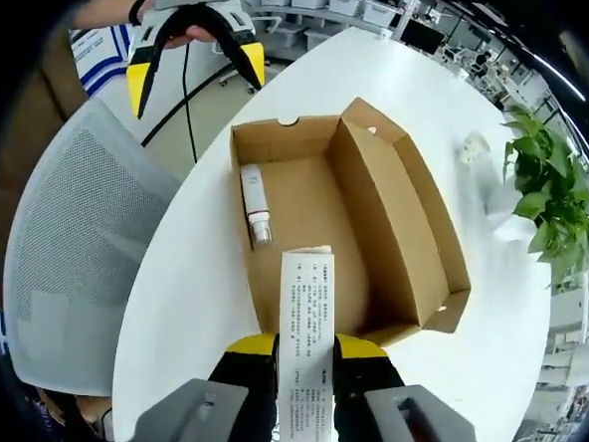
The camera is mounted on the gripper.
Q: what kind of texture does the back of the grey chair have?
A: it's a fine mesh with lots of tiny holes.
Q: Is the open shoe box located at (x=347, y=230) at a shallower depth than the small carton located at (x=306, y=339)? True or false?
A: false
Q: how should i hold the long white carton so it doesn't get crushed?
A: grip it lightly by its two long sides, since thin cardboard can dent if you squeeze too hard.
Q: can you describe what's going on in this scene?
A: a gripper with black and yellow fingers is holding a slim white printed carton near an open brown cardboard box on a white table. inside the box there's a white tube-shaped item with a clear end, and another gripper is being held by someone at the top left. around the table there's a grey mesh chair, a leafy green plant and what looks like an office or lab behind.
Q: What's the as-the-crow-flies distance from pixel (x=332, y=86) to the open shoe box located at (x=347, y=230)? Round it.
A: 39 cm
